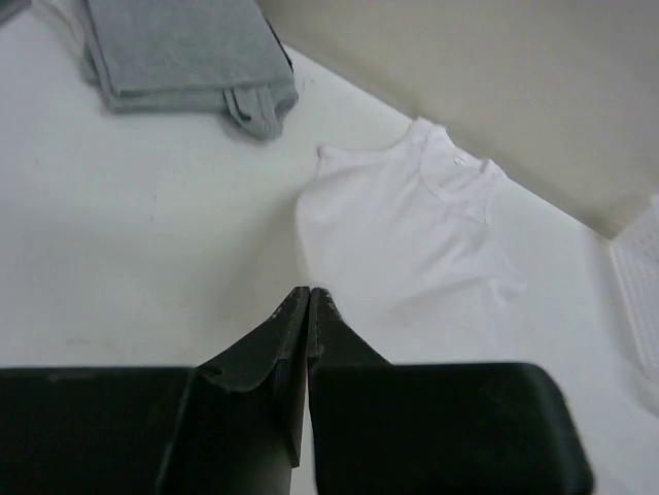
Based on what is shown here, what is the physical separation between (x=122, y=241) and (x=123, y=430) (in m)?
0.351

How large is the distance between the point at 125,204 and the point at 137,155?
5.9cm

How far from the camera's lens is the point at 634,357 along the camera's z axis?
2.053ft

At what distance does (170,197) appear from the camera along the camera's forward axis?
38.4cm

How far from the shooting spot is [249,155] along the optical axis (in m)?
0.452

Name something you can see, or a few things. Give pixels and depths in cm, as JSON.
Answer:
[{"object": "shirt", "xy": [412, 228], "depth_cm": 52.2}]

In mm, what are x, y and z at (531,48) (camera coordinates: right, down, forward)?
(294, -285, 555)

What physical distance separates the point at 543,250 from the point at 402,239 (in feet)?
0.970

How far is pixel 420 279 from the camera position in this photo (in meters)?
0.486

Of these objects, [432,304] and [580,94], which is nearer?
[432,304]

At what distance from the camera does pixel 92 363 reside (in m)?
0.293

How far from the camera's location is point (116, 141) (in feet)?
1.264

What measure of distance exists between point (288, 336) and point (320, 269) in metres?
0.329

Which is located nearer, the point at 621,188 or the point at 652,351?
the point at 652,351

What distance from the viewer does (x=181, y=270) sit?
35.6cm

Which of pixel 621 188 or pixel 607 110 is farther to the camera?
pixel 621 188

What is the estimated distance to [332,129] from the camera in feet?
1.767

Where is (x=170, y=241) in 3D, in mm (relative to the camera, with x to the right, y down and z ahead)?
(-137, -10, 364)
